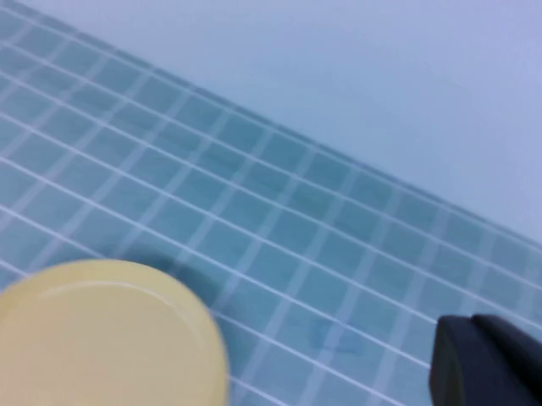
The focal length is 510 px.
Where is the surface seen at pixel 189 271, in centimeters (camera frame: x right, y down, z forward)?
(-6.3, 5.3, 42.7)

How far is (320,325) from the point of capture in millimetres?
424

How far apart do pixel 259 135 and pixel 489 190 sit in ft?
0.742

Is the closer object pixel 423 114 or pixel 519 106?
pixel 519 106

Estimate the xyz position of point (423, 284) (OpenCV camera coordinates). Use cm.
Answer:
(14.4, 6.8, 46.4)

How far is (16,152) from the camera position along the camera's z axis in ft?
1.508

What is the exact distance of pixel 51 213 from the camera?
1.422ft

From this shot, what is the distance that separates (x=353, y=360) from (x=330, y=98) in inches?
9.27

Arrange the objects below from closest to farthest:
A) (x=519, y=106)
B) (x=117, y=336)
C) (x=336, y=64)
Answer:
(x=117, y=336) → (x=519, y=106) → (x=336, y=64)

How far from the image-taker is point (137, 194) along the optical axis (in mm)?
458

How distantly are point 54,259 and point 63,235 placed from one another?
0.87 inches

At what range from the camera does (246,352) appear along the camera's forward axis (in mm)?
399

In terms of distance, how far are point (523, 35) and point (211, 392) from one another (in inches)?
13.34

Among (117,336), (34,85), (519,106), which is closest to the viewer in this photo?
(117,336)

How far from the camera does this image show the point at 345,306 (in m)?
0.437

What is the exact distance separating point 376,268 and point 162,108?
0.261 meters

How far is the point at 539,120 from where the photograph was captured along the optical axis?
1.352ft

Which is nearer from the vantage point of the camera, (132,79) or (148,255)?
(148,255)

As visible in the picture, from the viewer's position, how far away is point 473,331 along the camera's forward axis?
0.336 feet

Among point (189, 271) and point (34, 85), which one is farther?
point (34, 85)

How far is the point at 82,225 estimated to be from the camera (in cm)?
43.2

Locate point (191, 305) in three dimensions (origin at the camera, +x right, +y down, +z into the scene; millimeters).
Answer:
(-56, 75, 398)

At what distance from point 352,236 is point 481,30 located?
7.87 inches
